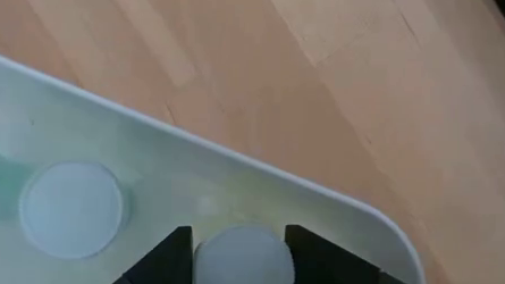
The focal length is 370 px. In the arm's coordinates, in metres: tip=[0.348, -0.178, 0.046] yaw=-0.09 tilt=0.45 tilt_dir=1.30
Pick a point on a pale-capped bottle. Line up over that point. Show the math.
Pale-capped bottle: pixel (241, 275)
Where the gripper would land: (241, 244)
Gap right in the image ≈ -0.003 m
Gap up in the image ≈ -0.006 m
Image right, in the arm's axes = (cos(yaw), sin(yaw)) = (cos(-0.09), sin(-0.09)) = (0.996, -0.090)
Image up, in the arm's axes = (-sin(yaw), cos(yaw)) = (0.090, 0.996)
Move = gap right · image right + gap up · image up = -0.003 · (0.996, -0.090) + (-0.006) · (0.090, 0.996) = (-0.004, -0.006) m
Target = tip + move = (0.348, -0.178) + (-0.004, -0.006) = (0.344, -0.184) m
Distance to move = √((-0.004)² + (-0.006)²) = 0.007 m
Lined up already (within 0.02 m)? 0.007 < 0.02, so yes
